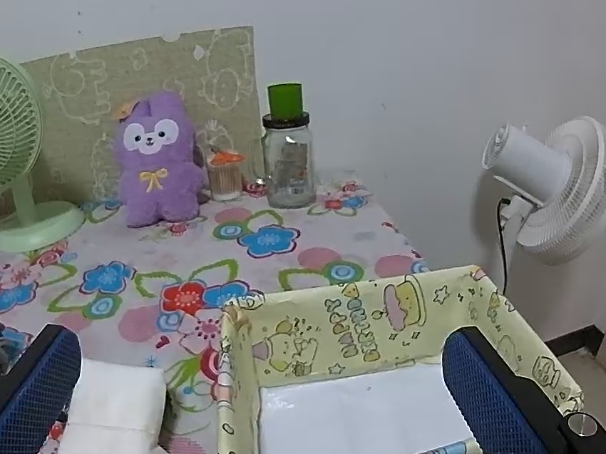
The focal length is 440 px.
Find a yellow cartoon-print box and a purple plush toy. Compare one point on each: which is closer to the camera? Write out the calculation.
Yellow cartoon-print box: pixel (277, 338), depth ~ 31.2 cm
Purple plush toy: pixel (162, 181), depth ~ 66.2 cm
Depths: 31.2 < 66.2
Closer: yellow cartoon-print box
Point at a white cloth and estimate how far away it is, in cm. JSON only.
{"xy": [111, 435], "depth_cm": 26.0}
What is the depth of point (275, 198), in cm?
69.3
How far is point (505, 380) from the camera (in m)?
0.079
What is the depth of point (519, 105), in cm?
80.3
